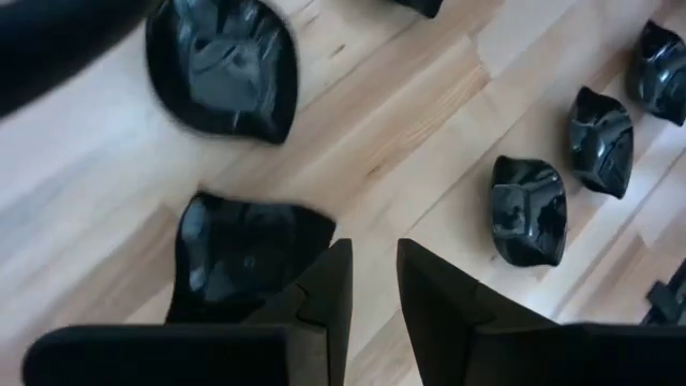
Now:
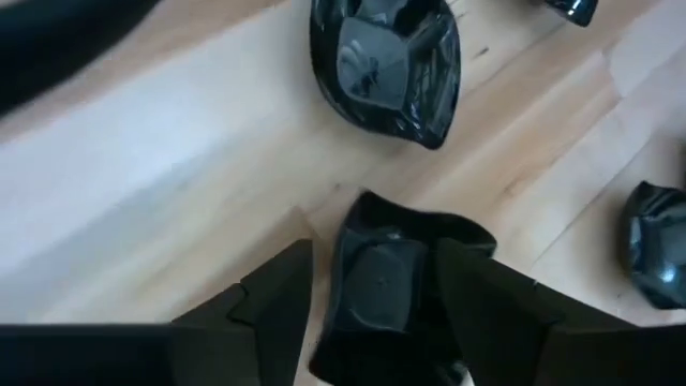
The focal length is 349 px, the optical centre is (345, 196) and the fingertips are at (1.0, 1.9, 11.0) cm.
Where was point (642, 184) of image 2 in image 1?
[501, 159]
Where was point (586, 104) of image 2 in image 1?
[453, 87]
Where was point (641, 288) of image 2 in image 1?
[508, 251]
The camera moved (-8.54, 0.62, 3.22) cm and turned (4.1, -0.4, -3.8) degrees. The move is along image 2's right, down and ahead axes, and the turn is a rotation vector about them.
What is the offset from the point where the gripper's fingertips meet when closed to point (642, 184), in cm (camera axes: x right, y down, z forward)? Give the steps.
Match in image 1: (501, 159)
Lens distortion: small
With the camera's turn undone = (501, 159) rotated by (-4.1, 0.4, 3.8) degrees = (505, 194)
Shift in x = 505 - 642 = -137 px
Pixels from centre = 505 - 345 = 160 px
Depth = (focal length · move right - pixels from centre · move ahead) / shift = (349 · (-8.54) - 160 · 3.22) / (-137) = (-2980.46 - 515.2) / (-137) = -3495.66 / (-137) = 25.5 cm
Right of the camera ≈ 22.1 cm
Down from the camera ≈ -0.9 cm
From the fingertips = (right, down, depth) - fingertips = (22.1, -0.9, 25.5) - (1.0, 1.9, 11.0) = (21.1, -2.8, 14.5) cm
Would the fingertips close on that exact spot? no
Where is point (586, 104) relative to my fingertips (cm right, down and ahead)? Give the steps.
Match in image 1: (453, 87)
Lens distortion: small
With the camera's turn undone = (453, 87) rotated by (-4.1, 0.4, 3.8) degrees = (460, 121)
Shift in x = 460 - 586 = -126 px
Pixels from centre = 460 - 345 = 115 px
Depth = (focal length · move right - pixels from centre · move ahead) / shift = (349 · (-8.54) - 115 · 3.22) / (-126) = (-2980.46 - 370.3) / (-126) = -3350.76 / (-126) = 26.6 cm
Right of the camera ≈ 18.7 cm
Down from the camera ≈ -7.1 cm
From the fingertips = (right, down, depth) - fingertips = (18.7, -7.1, 26.6) - (1.0, 1.9, 11.0) = (17.7, -9.0, 15.6) cm
Would the fingertips close on that exact spot? no
